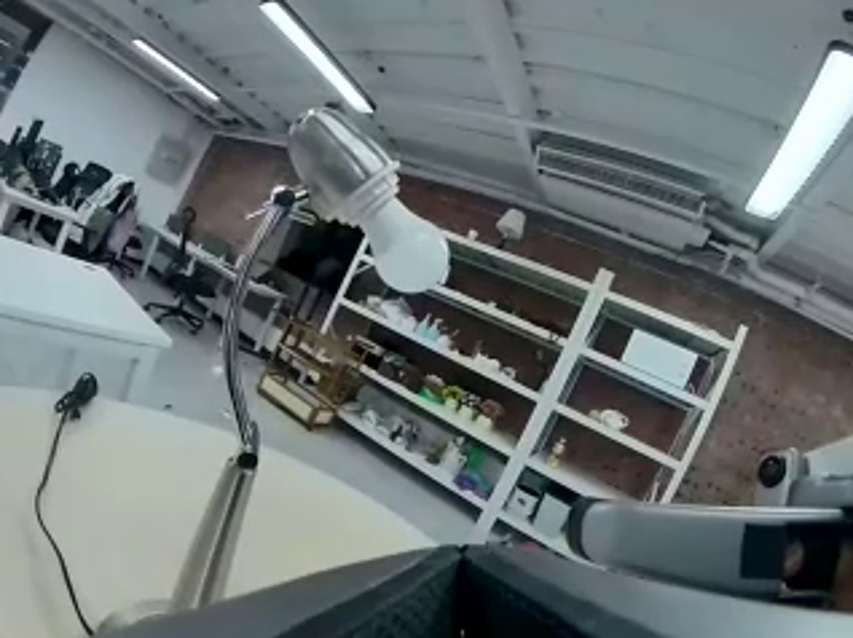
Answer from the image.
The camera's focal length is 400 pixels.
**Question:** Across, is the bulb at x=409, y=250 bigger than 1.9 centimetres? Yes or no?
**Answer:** yes

